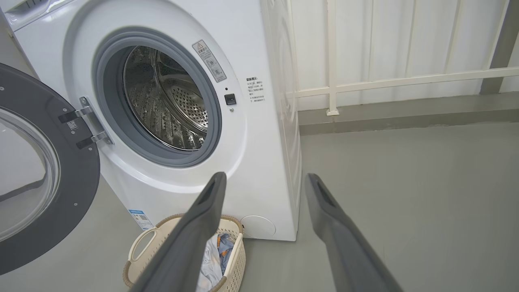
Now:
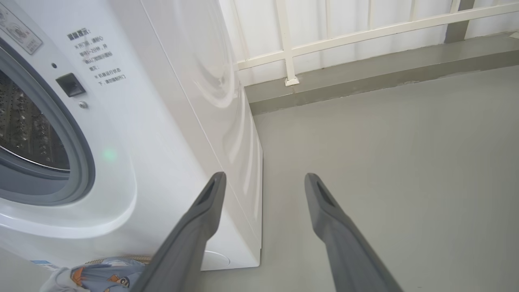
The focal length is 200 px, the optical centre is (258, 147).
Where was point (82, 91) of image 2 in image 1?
[235, 103]
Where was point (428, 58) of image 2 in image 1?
[460, 107]
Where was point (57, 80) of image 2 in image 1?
[224, 96]
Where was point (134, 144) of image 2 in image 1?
[252, 133]
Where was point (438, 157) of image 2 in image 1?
[454, 188]
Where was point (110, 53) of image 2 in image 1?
[262, 89]
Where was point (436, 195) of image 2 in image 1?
[446, 215]
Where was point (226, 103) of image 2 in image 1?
[291, 120]
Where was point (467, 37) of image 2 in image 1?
[502, 91]
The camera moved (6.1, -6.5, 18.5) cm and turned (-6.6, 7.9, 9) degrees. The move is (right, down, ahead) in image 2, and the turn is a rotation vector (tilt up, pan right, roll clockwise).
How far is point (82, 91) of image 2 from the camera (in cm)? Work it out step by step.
Match in image 1: (235, 103)
Lens distortion: too large to triangulate
Depth by eye ≈ 19.9 cm
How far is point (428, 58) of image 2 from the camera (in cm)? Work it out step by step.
Match in image 1: (460, 107)
Lens distortion: too large to triangulate
Depth by eye ≈ 87.8 cm
